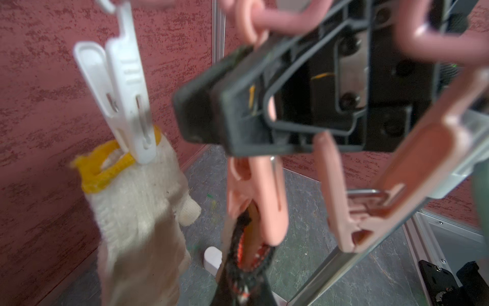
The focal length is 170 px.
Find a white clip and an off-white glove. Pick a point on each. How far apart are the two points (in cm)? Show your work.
White clip: pixel (126, 87), depth ≈ 7.6 cm
Off-white glove: pixel (137, 201), depth ≈ 9.9 cm
Difference in the image plane ≈ 5.4 cm
Depth difference = 9.9 - 7.6 = 2.3 cm
Distance = sqrt(difference in the image plane^2 + depth difference^2) = sqrt(5.4^2 + 2.3^2) = 5.9 cm
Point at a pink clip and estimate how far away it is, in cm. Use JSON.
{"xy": [259, 198], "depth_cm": 6.0}
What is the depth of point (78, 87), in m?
0.277
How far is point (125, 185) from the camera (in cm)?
9.3
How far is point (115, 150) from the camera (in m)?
0.097
